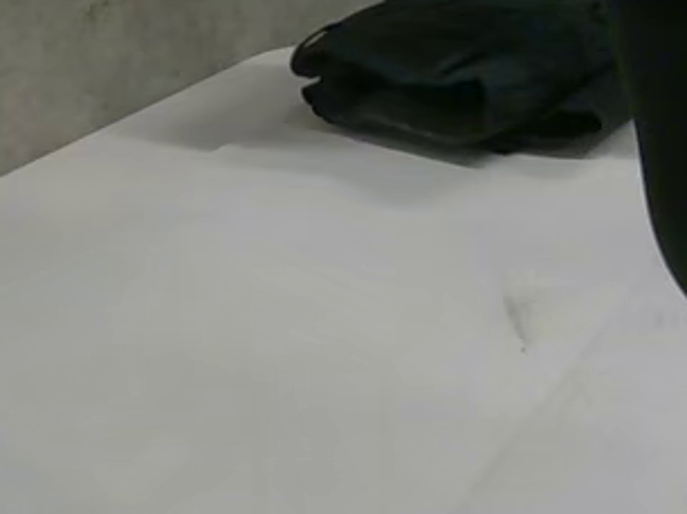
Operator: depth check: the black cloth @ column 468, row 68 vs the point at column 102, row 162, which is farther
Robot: the point at column 102, row 162
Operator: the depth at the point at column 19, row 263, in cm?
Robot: 57.1 cm
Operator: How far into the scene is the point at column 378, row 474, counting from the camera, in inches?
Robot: 13.7 in
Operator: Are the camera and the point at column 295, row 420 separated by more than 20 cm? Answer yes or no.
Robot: yes
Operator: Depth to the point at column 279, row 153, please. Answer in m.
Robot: 0.672 m
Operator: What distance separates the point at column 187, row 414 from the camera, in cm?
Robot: 39.6 cm
